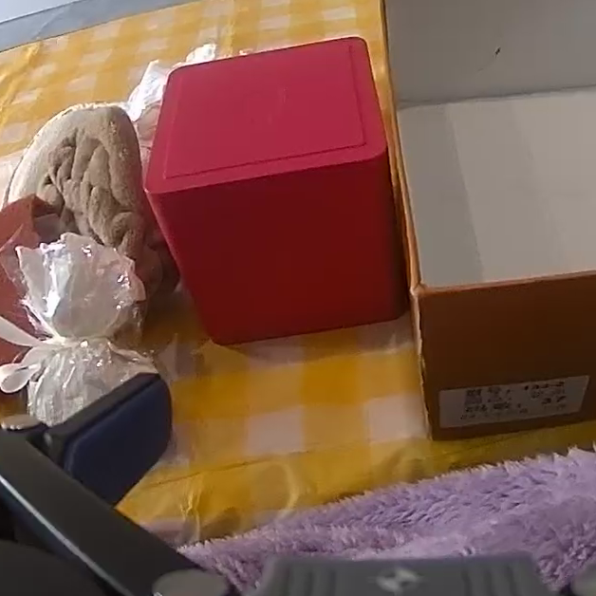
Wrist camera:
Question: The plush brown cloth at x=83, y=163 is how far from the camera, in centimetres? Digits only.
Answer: 39.4

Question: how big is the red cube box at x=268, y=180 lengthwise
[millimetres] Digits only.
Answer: 162

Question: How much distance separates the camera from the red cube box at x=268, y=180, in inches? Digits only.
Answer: 12.8

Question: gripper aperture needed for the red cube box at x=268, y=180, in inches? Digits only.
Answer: 4.5

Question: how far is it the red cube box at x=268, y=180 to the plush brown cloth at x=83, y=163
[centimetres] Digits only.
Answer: 14.5

